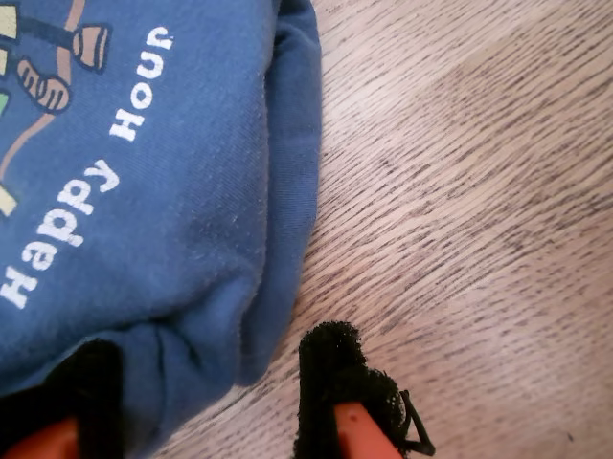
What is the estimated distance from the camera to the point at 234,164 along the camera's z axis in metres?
0.09

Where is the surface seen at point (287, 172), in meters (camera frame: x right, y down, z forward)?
(0.003, -0.017, 0.099)

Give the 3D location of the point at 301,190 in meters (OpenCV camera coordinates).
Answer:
(0.007, -0.012, 0.100)

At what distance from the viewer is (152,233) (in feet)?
0.29

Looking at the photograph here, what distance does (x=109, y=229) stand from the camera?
8.9 centimetres

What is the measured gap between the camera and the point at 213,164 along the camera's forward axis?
0.09m

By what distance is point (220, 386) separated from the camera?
0.10 metres

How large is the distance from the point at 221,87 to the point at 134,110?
2.6 centimetres

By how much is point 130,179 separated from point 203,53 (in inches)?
1.58

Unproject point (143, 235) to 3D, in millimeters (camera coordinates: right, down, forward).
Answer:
(-37, 2, 89)

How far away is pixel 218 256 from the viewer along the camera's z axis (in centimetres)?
9.2

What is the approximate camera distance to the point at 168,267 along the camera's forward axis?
3.55 inches

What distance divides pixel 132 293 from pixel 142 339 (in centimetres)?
1.4

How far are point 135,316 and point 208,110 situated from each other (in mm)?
61

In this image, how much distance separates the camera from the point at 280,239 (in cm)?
9.9

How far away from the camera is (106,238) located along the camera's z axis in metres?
0.09
